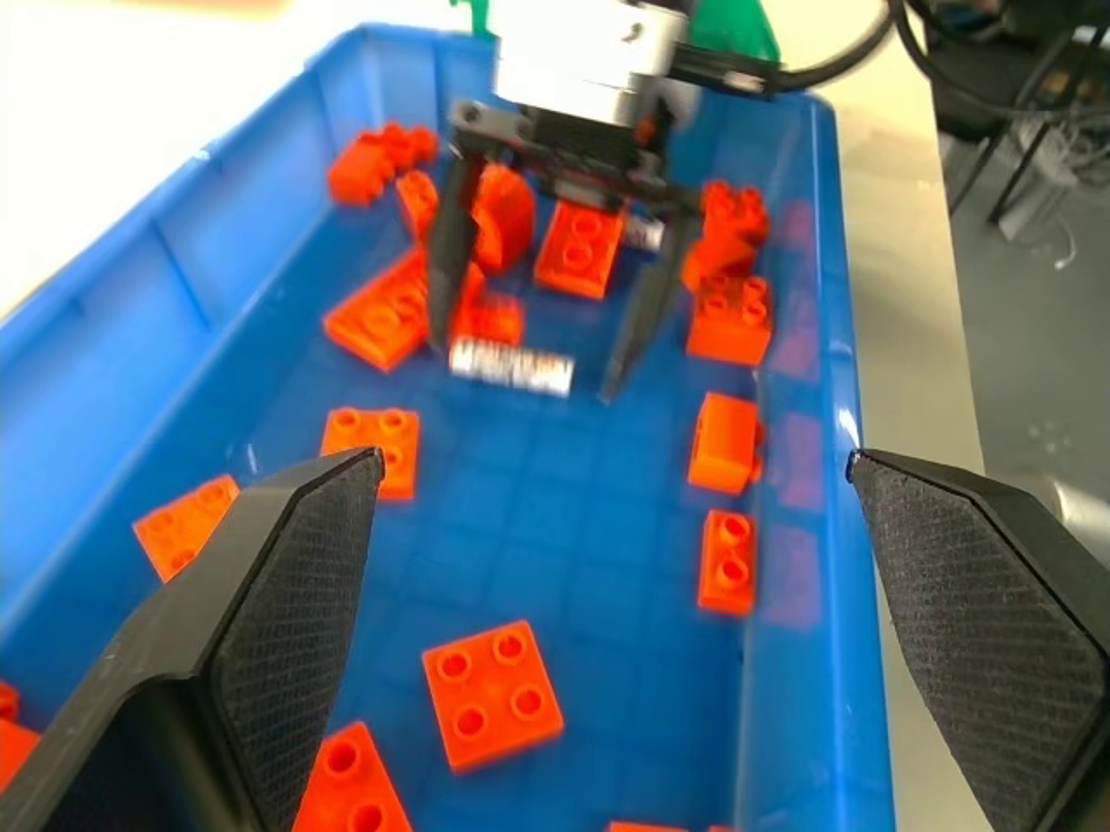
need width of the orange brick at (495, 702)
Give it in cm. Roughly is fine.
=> 3 cm
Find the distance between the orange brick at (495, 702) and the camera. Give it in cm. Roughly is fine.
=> 17 cm
